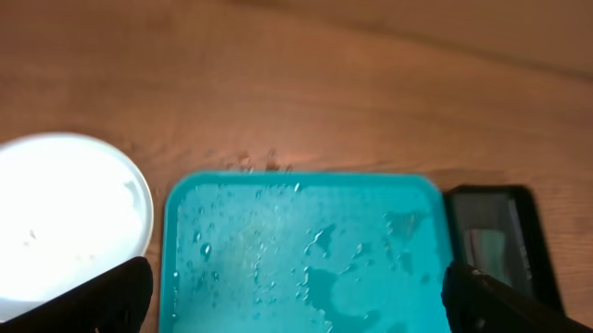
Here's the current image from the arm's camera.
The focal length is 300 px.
**Question:** how far away is the wet tray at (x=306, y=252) from the camera in this shot
[A] 40.2 centimeters
[B] 27.4 centimeters
[C] 12.8 centimeters
[D] 18.7 centimeters
**Answer:** A

**Question:** Left or right of the claw is the top plate at (x=77, y=202)?
[A] left
[B] right
**Answer:** A

**Question:** Side of the wet tray with respect to the end effector: left or right?
[A] right
[B] left
**Answer:** A

**Question:** The top plate at (x=77, y=202) — depth?
[A] 19.6 centimeters
[B] 32.4 centimeters
**Answer:** B

